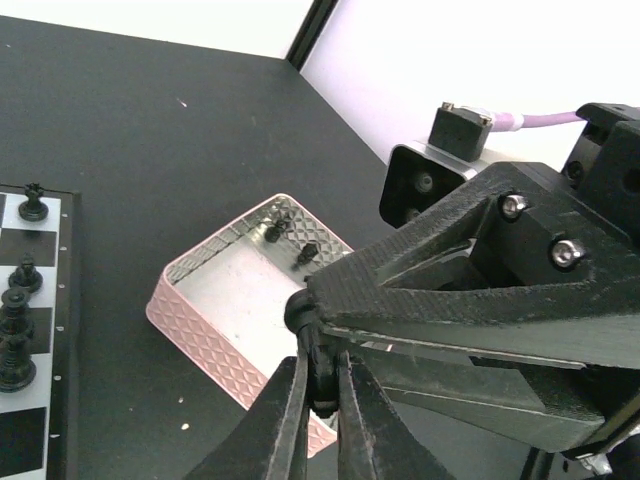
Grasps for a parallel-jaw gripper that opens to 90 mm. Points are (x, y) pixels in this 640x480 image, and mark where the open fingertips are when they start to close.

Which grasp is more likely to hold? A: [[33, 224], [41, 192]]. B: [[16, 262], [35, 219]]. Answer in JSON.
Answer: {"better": "A", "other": "misses"}

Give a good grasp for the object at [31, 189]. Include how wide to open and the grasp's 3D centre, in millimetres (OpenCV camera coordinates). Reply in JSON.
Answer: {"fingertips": [[11, 187], [54, 226]], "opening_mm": 42, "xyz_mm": [-207, -25, 277]}

